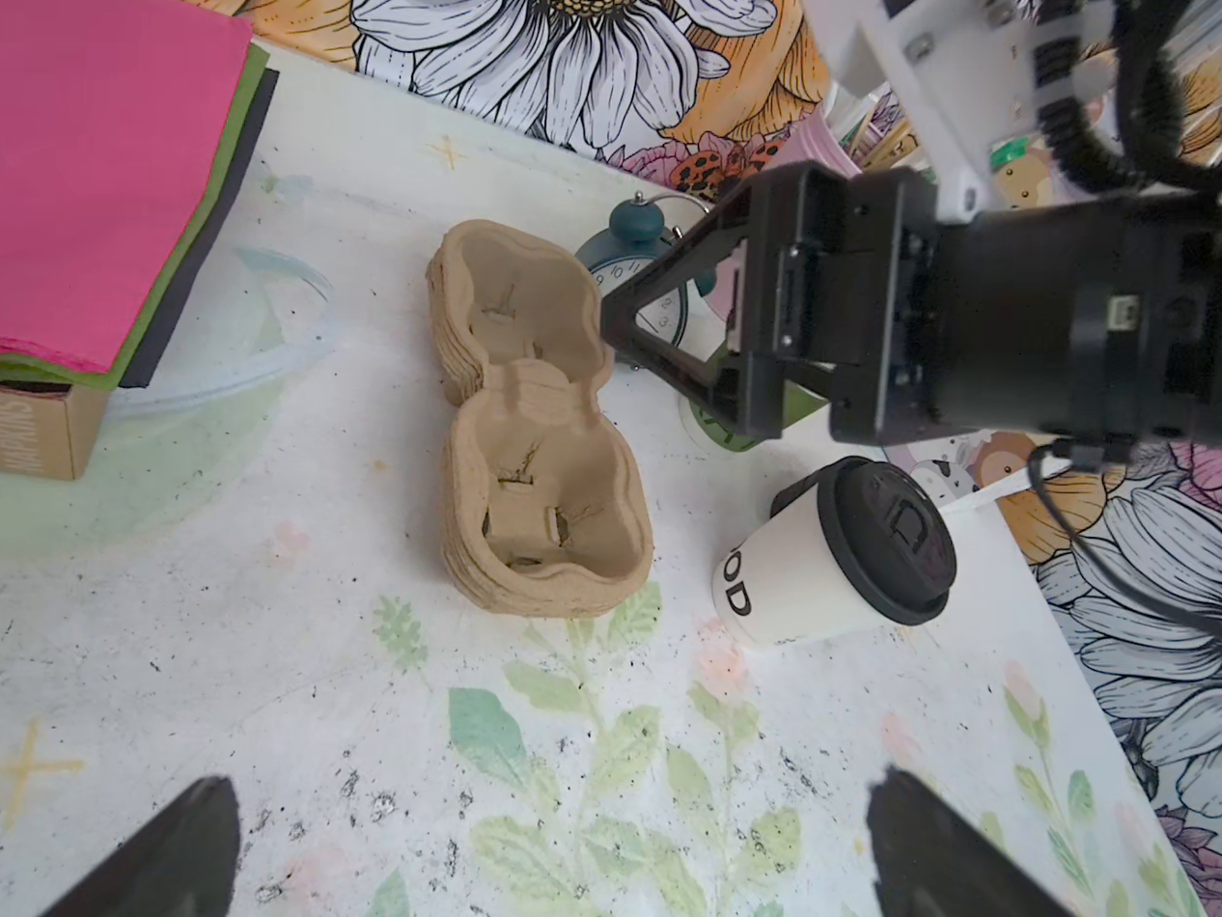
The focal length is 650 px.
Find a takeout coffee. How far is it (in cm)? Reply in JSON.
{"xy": [838, 550], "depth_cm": 33.2}
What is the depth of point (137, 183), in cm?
28.0
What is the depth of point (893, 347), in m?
0.167
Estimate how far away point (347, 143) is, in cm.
44.7
